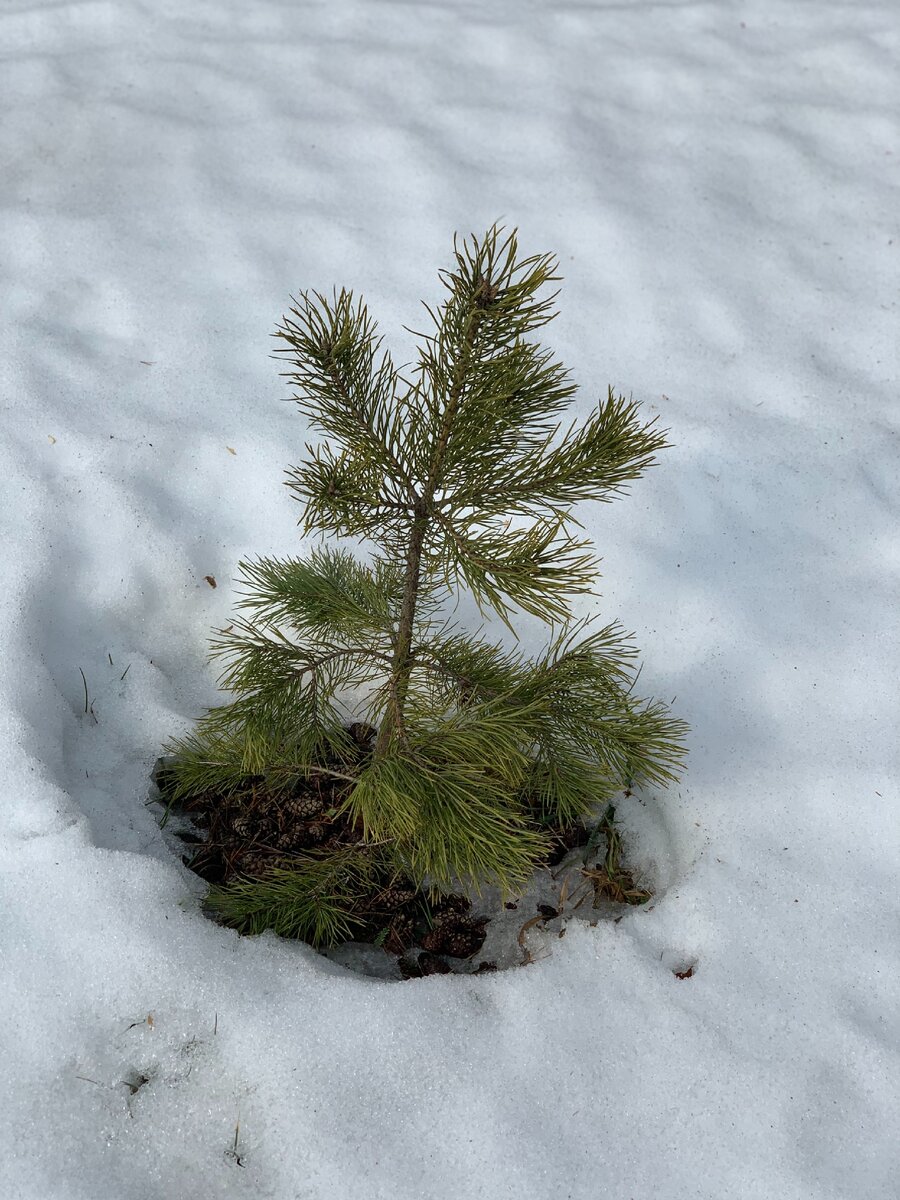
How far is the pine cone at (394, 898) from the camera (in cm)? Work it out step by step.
Edge pixels: (379, 906), (414, 888)
True size ≈ 8.1 cm
Size in pixels = √((414 - 379)² + (906 - 888)²) = 39 px
Focal length ≈ 1120 px
Distance = focal length · true size / size in pixels = 1120 · 8.1 / 39 = 232.6 cm
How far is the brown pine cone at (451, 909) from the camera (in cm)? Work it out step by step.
Edge pixels: (431, 907), (471, 907)
True size ≈ 8.5 cm
Size in pixels = 471 - 431 = 40 px
Distance = focal length · true size / size in pixels = 1120 · 8.5 / 40 = 238.0 cm
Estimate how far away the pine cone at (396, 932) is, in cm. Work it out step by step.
Edge pixels: (401, 914), (401, 954)
True size ≈ 8.4 cm
Size in pixels = 954 - 914 = 40 px
Distance = focal length · true size / size in pixels = 1120 · 8.4 / 40 = 235.2 cm
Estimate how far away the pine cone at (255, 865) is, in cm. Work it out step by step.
Edge pixels: (242, 865), (274, 865)
True size ≈ 6.6 cm
Size in pixels = 274 - 242 = 32 px
Distance = focal length · true size / size in pixels = 1120 · 6.6 / 32 = 231.0 cm
